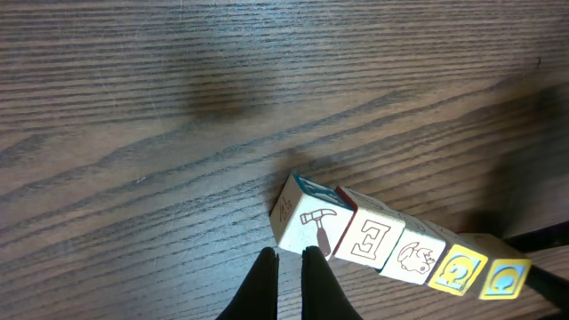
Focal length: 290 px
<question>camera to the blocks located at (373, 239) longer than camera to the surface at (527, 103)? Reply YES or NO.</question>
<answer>NO</answer>
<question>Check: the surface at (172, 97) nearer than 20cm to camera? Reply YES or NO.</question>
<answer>YES</answer>
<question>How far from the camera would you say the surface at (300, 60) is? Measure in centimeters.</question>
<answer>around 14.4cm</answer>
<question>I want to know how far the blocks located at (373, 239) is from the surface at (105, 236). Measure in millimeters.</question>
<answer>around 140mm</answer>
